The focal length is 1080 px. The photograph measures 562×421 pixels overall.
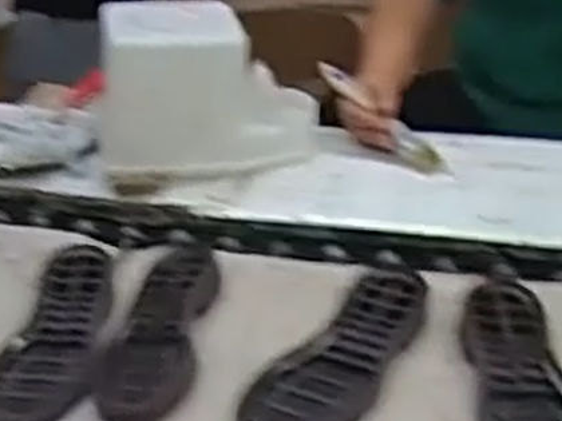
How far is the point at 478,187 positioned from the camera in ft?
3.970

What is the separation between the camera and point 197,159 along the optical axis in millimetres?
1265

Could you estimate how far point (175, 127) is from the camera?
1257 millimetres

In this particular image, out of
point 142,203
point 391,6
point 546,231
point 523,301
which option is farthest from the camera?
point 391,6

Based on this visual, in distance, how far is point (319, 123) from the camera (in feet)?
4.281

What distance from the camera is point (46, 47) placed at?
2.064 m

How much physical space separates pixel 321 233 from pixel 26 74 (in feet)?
3.596

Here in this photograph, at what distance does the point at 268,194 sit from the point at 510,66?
0.389 m

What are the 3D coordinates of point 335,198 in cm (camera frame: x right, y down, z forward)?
(5.9, -1.3, 121.5)

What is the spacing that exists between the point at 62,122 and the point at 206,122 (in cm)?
24.3

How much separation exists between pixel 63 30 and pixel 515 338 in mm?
1334

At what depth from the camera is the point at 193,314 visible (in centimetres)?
102.4

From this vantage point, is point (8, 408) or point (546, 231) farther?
point (546, 231)

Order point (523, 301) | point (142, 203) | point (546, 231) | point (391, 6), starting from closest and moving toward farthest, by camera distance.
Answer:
1. point (523, 301)
2. point (546, 231)
3. point (142, 203)
4. point (391, 6)

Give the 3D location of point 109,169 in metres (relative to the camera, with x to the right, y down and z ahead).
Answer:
(-0.206, -0.050, 1.280)

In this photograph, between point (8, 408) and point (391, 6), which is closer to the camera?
point (8, 408)

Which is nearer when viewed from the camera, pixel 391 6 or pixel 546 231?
pixel 546 231

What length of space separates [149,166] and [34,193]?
14.4 centimetres

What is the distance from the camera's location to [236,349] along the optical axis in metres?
0.991

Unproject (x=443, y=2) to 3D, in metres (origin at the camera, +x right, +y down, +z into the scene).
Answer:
(0.215, -0.279, 1.506)

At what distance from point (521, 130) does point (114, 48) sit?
539 mm

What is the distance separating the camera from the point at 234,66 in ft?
4.048

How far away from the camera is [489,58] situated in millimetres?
1433
